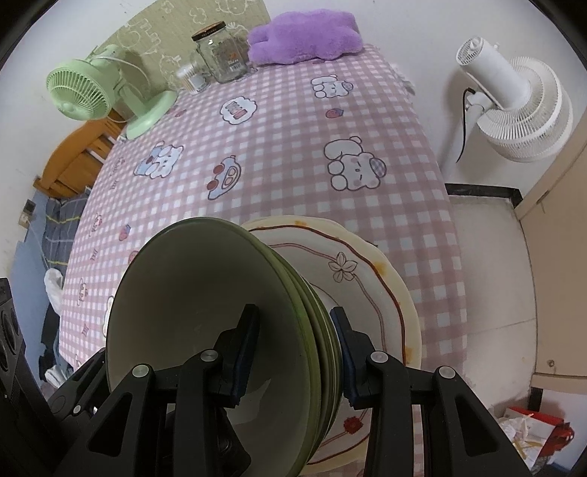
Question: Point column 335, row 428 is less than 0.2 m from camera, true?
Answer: yes

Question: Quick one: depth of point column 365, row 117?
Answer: 0.26 m or so.

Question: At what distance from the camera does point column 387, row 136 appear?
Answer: Point column 387, row 136 sits about 0.24 m away.

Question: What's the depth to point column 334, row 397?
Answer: The depth is 0.07 m.

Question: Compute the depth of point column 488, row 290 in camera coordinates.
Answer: About 0.71 m from the camera.

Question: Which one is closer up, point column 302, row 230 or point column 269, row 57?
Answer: The closer one is point column 302, row 230.

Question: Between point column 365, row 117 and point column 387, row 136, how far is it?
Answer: My estimate is 0.04 m.

